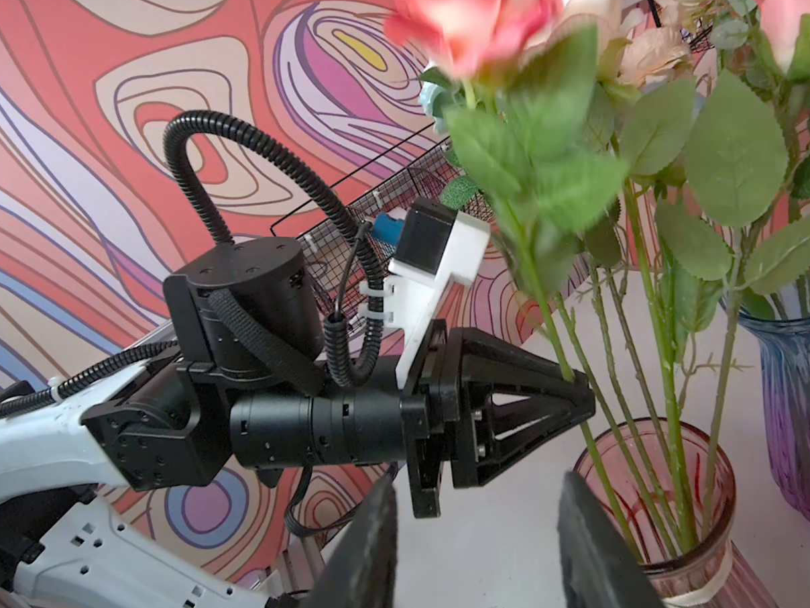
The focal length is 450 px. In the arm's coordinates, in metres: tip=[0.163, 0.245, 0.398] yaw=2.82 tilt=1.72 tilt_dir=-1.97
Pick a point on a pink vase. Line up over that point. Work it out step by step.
Pink vase: pixel (688, 509)
Where the gripper would land: below the image
Error right in the image ≈ 0.056 m
Error up in the image ≈ 0.145 m
Image right, in the arm's axes = (cos(yaw), sin(yaw)) = (cos(2.82), sin(2.82)) = (-0.949, 0.316)
Image up, in the arm's axes = (-sin(yaw), cos(yaw)) = (-0.316, -0.949)
Move = error right × image right + error up × image up = 0.056 × (-0.949, 0.316) + 0.145 × (-0.316, -0.949) = (-0.099, -0.120) m
Target = tip + move = (0.163, 0.245) + (-0.099, -0.120) = (0.064, 0.125) m
Length of the move = √((-0.099)² + (-0.120)²) = 0.156 m
Lined up before moving (within 0.02 m)? 0.156 ≥ 0.02, so no
